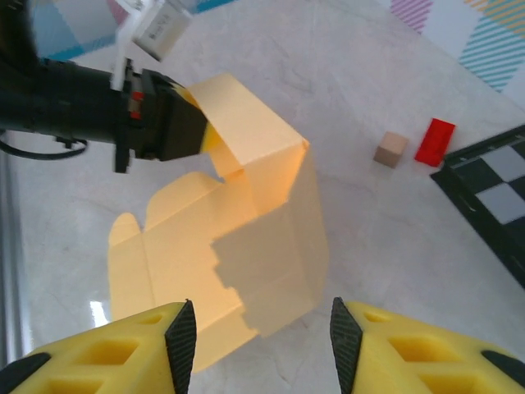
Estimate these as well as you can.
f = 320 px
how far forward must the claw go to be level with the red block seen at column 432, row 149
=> ~33.0 centimeters
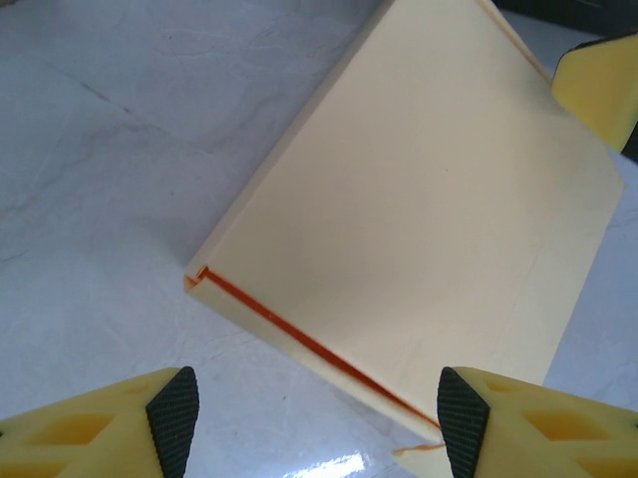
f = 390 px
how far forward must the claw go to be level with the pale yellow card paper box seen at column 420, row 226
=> ~6.1 centimeters
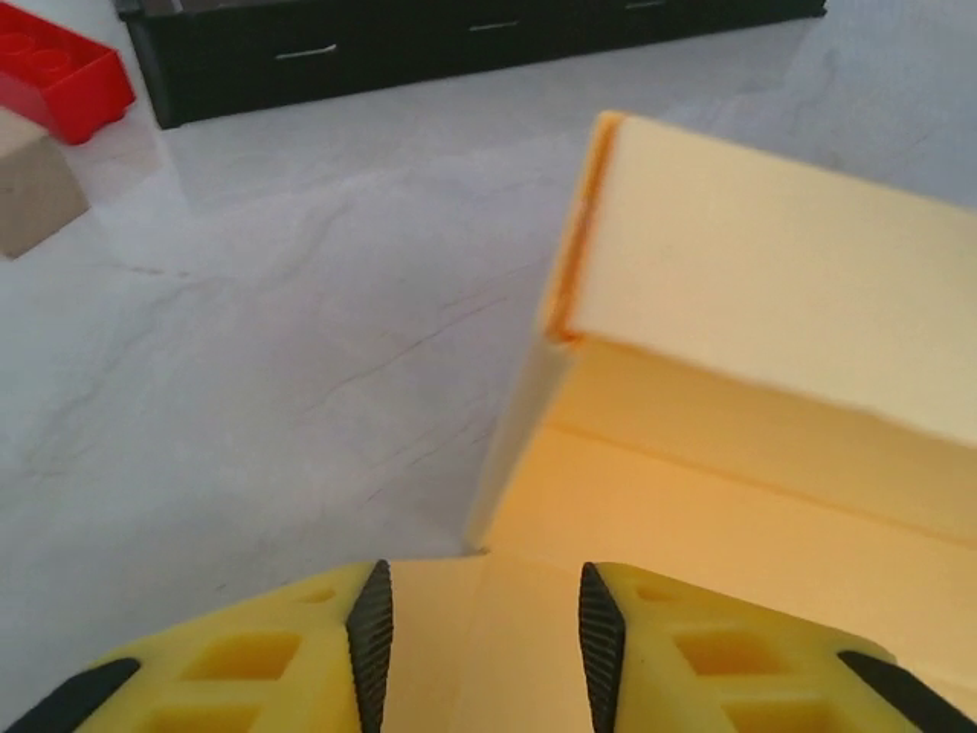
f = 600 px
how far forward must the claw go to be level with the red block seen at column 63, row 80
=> ~15.1 centimeters
